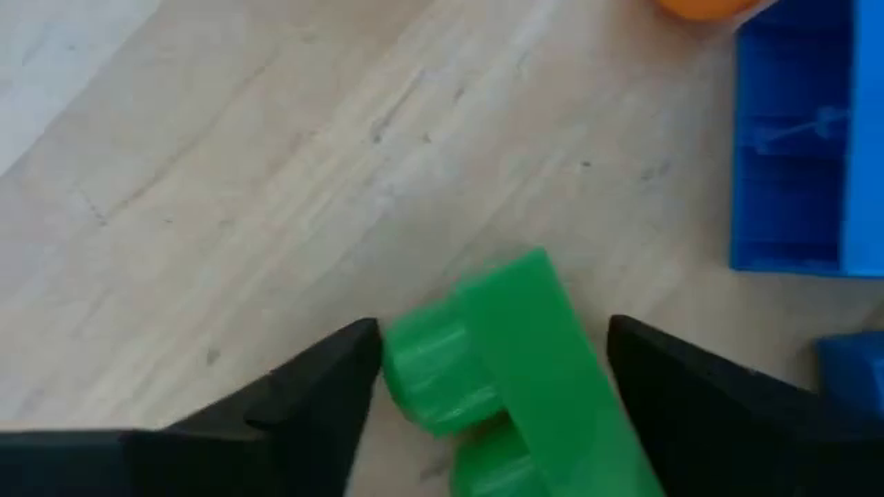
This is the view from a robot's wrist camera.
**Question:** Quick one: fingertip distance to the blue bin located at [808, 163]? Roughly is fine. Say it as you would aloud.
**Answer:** nine centimetres

